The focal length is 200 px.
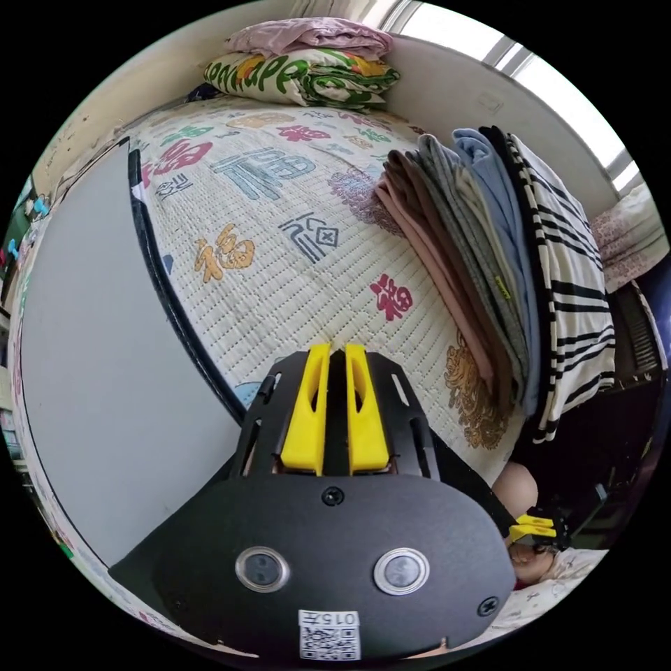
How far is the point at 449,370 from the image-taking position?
299 mm

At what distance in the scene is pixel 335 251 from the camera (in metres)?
0.300

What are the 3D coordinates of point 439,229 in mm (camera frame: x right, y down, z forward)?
(188, -207, 297)

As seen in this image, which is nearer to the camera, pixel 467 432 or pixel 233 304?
pixel 233 304

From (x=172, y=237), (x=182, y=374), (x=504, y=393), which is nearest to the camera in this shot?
(x=182, y=374)

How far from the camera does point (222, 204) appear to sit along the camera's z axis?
0.274 m

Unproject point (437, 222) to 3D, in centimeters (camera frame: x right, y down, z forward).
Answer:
(18.6, -22.1, 29.4)

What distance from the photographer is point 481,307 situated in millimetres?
287

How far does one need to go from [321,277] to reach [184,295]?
0.665ft

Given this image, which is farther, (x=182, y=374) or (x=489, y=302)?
(x=489, y=302)

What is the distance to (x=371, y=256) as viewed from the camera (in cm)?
31.5

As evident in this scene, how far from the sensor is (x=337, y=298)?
28.0 centimetres

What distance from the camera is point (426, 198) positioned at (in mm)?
286

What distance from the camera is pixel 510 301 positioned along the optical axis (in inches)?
9.64

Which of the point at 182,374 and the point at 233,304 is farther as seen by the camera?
the point at 233,304

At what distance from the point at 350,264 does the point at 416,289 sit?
0.123m

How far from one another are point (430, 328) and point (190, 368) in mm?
353

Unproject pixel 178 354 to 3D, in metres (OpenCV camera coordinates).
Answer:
(-0.192, 0.014, 0.192)

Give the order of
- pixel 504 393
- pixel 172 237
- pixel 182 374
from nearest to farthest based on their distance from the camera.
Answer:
pixel 182 374 → pixel 172 237 → pixel 504 393

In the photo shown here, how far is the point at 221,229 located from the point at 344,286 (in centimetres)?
23.0

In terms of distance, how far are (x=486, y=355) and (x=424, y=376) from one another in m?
0.148

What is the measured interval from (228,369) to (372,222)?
356mm

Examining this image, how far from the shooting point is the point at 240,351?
22.7 cm
